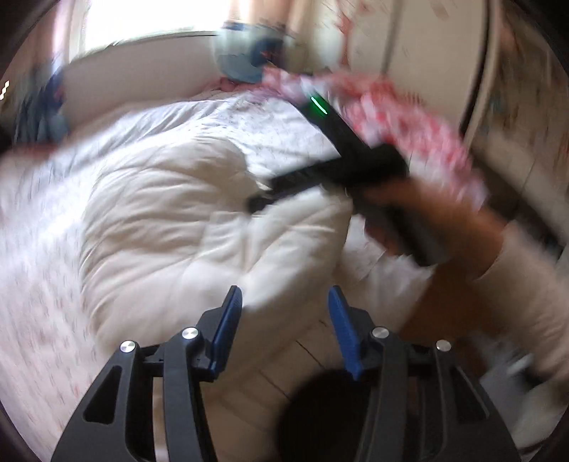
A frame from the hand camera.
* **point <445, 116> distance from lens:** 83.5 cm.
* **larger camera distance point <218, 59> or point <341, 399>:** Point <218, 59>.
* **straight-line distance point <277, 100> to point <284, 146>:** 43.0 cm.
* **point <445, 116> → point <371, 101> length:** 55.1 cm.
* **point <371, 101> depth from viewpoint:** 75.7 cm.
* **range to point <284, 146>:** 59.9 cm.
